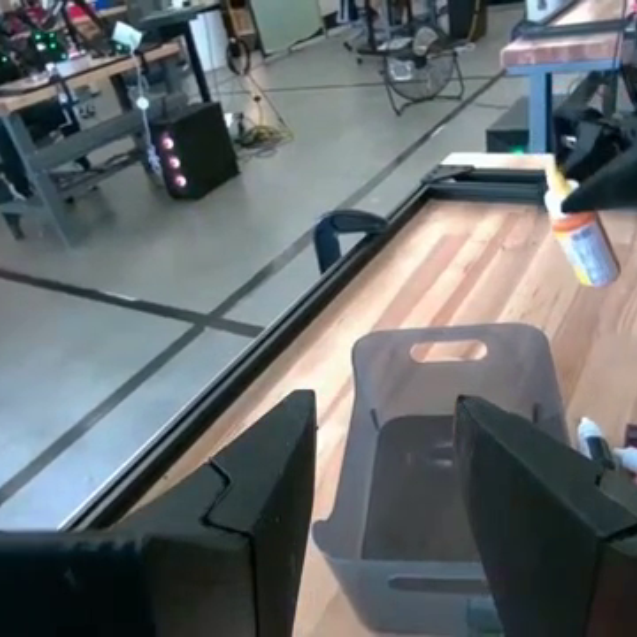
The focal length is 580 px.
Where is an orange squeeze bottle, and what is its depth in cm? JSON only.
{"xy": [586, 246], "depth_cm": 43.5}
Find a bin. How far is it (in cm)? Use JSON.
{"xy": [414, 482], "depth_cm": 41.2}
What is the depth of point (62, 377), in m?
2.170
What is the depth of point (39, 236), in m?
3.541
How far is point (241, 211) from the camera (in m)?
3.276
